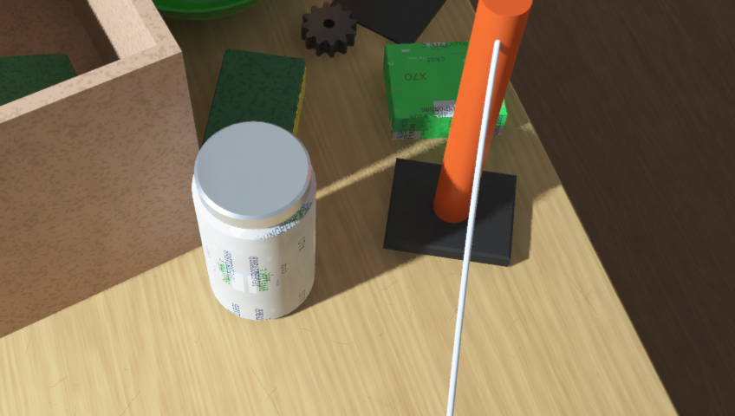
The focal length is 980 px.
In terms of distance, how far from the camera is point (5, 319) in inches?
26.09

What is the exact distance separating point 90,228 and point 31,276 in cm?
5.2

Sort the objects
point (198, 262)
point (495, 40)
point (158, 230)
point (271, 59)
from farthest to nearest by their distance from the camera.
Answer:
point (271, 59)
point (198, 262)
point (158, 230)
point (495, 40)

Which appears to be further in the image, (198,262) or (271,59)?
(271,59)

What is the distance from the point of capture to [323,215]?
740mm

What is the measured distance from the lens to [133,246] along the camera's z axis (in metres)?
0.67

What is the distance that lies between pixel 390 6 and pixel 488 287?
27.0 cm

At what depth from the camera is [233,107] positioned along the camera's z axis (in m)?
0.74

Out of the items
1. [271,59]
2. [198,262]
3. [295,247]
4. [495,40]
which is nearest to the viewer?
[495,40]

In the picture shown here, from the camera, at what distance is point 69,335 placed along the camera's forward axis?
0.68 m

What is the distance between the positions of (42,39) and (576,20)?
1.05 metres

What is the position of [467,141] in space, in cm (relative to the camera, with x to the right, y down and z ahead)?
(6.4, -4.3, 63.3)

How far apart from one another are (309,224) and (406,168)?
0.15 m

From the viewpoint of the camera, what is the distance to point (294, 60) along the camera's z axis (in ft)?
2.52

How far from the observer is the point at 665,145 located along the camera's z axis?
4.991ft

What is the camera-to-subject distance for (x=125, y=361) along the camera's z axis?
0.68m

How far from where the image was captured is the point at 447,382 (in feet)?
2.23

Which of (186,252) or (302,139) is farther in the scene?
(302,139)

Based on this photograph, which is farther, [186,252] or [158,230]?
[186,252]

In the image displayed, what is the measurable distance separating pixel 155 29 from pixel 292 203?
0.410ft

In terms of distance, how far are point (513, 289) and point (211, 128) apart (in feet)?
0.83

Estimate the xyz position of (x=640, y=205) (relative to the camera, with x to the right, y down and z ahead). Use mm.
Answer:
(405, -3, 1465)

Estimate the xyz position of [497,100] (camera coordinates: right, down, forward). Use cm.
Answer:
(7.8, -6.5, 59.6)
